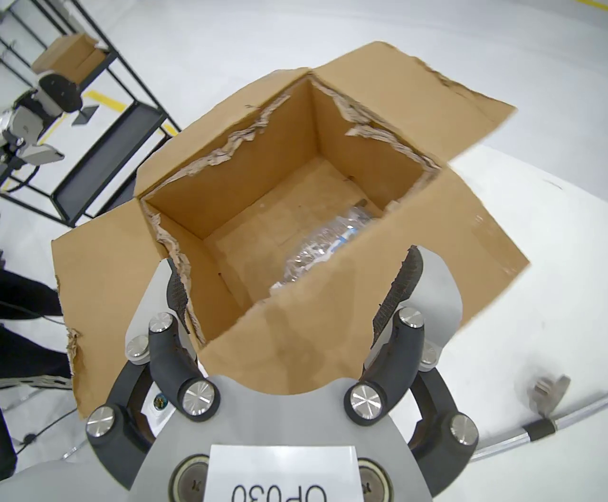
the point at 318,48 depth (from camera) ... 154 cm
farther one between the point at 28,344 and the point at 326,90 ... the point at 28,344
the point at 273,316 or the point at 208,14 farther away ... the point at 208,14
